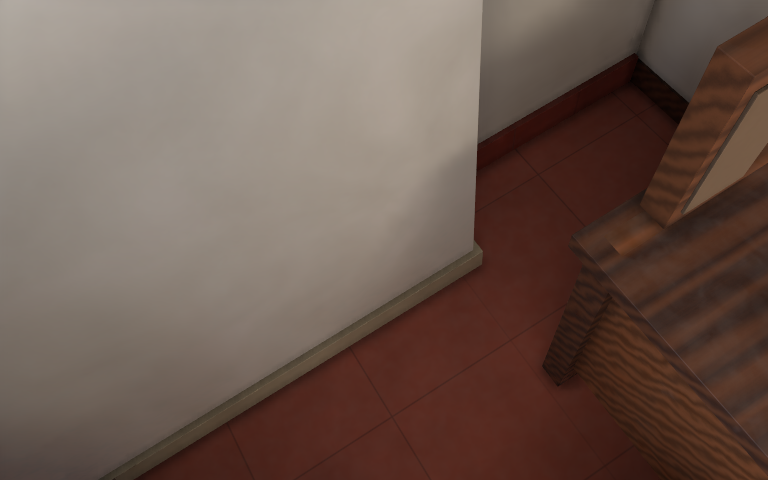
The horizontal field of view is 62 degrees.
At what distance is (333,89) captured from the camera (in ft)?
3.321

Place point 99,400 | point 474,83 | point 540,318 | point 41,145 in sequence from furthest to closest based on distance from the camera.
point 540,318
point 99,400
point 474,83
point 41,145

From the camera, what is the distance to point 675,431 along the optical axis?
1269 mm

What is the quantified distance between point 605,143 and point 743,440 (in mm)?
1307

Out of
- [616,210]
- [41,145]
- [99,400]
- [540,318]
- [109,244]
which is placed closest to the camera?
[41,145]

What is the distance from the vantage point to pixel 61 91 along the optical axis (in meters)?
0.759

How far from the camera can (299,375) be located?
182.5 cm

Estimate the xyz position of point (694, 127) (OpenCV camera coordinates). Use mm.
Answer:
(426, -154, 879)

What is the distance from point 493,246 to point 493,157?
1.013 ft

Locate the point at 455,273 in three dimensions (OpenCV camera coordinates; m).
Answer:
(0.209, 0.098, 1.872)

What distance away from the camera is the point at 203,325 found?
1.359m

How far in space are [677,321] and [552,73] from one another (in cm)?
109.5

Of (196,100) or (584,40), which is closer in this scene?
(196,100)

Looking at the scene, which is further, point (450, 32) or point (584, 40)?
point (584, 40)

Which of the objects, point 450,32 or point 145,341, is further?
point 145,341

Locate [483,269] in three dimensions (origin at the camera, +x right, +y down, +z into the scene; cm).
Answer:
(29.9, 8.9, 192.7)

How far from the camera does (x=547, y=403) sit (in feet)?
5.674

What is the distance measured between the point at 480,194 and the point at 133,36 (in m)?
1.428

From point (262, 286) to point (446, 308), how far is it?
68.8 centimetres

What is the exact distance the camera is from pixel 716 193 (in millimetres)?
1083

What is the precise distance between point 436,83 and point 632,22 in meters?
1.087

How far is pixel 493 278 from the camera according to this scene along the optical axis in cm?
191.0

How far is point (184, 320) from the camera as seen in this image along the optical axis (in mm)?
1302
